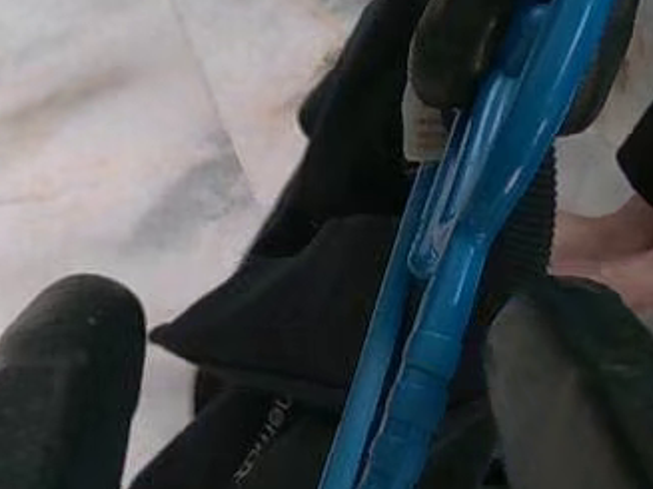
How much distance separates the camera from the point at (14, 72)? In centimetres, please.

Estimated at 100.1 centimetres.

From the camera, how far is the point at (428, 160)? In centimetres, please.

About 18.6 centimetres.

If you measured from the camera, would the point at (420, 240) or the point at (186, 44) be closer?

The point at (420, 240) is closer to the camera.

